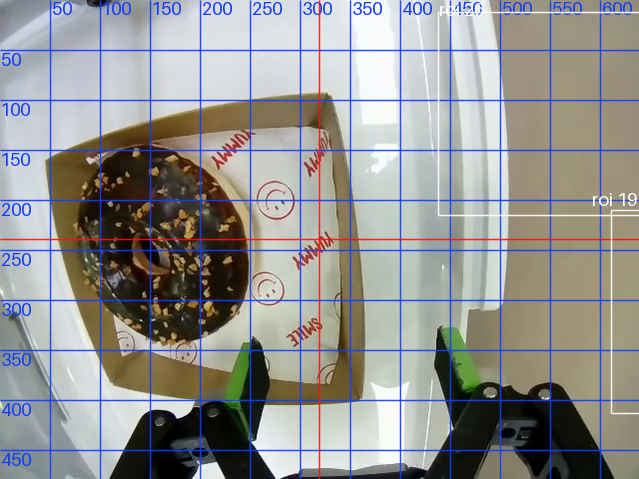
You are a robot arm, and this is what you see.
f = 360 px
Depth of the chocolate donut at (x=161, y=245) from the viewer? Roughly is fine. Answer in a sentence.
The camera is 135 mm from the chocolate donut at (x=161, y=245).
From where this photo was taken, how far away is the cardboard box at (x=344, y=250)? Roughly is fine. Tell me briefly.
Looks like 156 mm.
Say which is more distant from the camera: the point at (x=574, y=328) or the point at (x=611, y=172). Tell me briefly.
Probably the point at (x=574, y=328).
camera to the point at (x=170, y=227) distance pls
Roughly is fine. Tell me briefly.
Somewhere near 132 mm.
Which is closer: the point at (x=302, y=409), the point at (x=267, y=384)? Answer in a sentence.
That's the point at (x=267, y=384).
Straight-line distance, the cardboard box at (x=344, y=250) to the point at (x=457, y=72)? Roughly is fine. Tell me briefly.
Best guess: 89 mm.
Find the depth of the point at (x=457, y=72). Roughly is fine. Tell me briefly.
Approximately 124 mm.
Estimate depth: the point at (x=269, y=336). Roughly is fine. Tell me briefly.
Depth: 180 mm.
